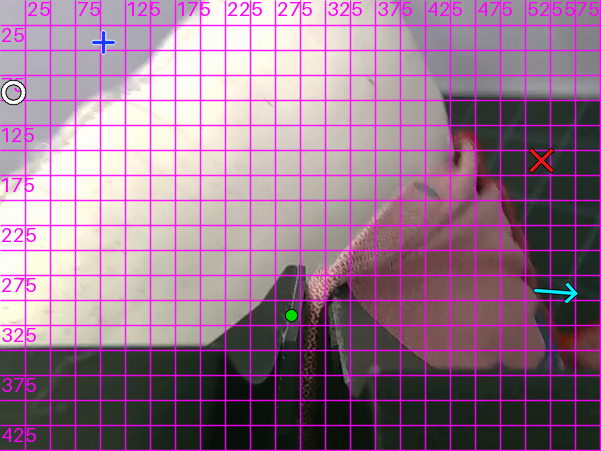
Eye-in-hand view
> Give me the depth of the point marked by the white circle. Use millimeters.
about 680 mm
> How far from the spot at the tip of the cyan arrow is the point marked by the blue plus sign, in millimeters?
about 739 mm
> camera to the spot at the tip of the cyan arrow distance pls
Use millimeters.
about 601 mm
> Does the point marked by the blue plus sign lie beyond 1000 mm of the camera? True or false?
false
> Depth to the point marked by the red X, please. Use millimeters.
about 725 mm
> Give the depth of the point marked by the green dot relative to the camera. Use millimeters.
about 98 mm
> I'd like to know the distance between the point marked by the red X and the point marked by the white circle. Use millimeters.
about 772 mm
